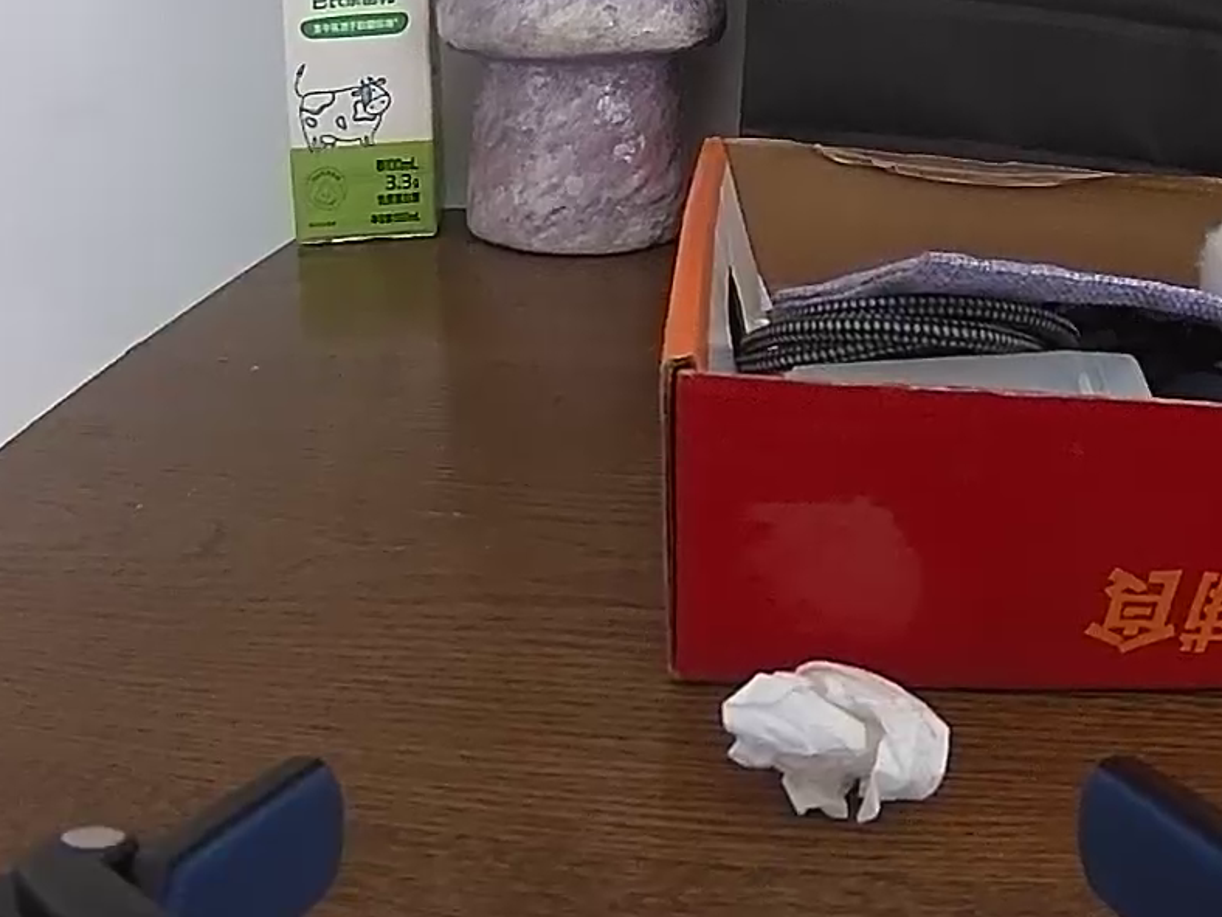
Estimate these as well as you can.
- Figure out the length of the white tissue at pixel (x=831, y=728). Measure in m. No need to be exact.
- 0.04 m.
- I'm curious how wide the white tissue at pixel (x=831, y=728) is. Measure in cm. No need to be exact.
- 3 cm.
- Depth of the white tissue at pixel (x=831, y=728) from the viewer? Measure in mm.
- 196 mm.
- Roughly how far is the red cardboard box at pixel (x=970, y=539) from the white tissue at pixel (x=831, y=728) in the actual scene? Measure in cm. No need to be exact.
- 5 cm.
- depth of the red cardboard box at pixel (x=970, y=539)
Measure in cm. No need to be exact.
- 22 cm.
